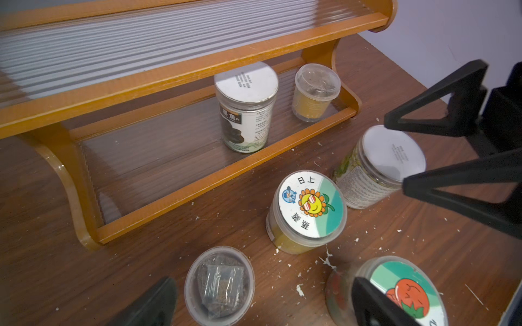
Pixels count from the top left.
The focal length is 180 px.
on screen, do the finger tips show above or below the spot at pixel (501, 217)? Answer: below
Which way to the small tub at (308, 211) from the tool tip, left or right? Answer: right
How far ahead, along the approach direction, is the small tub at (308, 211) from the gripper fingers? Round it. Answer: 4 in
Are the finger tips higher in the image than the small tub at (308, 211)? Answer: no
